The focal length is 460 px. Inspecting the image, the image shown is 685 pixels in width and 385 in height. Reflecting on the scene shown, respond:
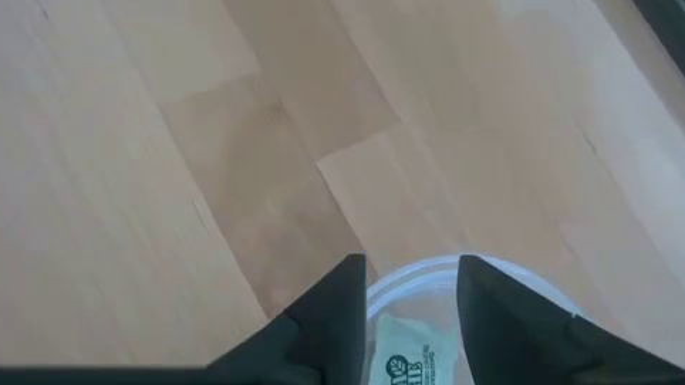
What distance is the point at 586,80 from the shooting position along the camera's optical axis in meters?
0.25

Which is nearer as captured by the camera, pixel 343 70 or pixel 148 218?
pixel 148 218

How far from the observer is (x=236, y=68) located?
0.20 metres

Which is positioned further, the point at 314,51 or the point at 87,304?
the point at 314,51

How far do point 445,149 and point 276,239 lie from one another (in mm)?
89

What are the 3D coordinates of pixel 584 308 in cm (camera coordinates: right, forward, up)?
(10.9, 20.0, -5.2)

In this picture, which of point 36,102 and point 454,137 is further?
point 454,137

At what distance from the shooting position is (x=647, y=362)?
0.06 metres

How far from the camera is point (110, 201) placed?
0.565 ft

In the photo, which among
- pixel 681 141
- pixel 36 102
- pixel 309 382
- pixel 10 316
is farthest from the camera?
pixel 681 141

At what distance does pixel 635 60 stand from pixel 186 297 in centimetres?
27.6

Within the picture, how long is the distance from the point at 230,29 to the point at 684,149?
251mm

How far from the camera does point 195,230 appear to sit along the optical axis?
0.17 metres

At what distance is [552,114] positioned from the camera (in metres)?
0.24

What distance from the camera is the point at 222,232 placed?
0.18m

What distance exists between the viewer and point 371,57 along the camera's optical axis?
22.2 centimetres

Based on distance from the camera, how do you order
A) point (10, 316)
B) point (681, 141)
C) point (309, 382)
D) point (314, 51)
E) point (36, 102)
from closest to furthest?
point (309, 382), point (10, 316), point (36, 102), point (314, 51), point (681, 141)

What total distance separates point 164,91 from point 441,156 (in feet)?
0.40

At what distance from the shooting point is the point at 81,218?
0.17 m

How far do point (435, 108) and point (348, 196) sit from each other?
65mm

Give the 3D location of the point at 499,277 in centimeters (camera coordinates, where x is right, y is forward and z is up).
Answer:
(3.1, 9.0, -1.7)

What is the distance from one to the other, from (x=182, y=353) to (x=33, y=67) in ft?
0.40

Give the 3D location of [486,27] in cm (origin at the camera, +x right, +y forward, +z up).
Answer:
(7.7, 24.6, 8.8)
